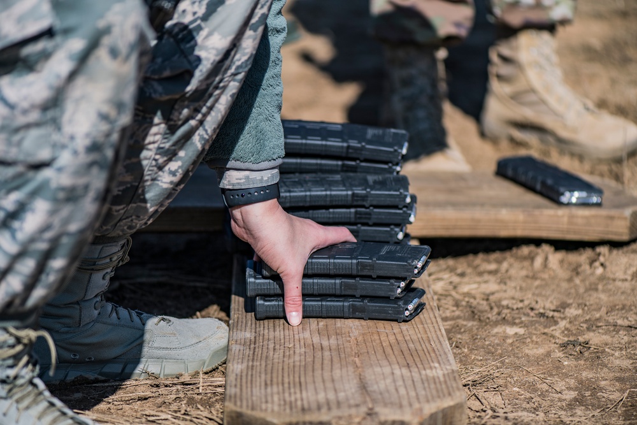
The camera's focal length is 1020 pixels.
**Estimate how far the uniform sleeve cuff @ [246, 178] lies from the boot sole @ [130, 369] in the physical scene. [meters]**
0.258 meters.

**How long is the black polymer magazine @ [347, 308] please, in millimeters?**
187 millimeters.

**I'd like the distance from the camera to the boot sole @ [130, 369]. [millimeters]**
1125 millimeters.

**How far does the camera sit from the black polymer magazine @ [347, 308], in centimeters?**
112.9 centimeters.

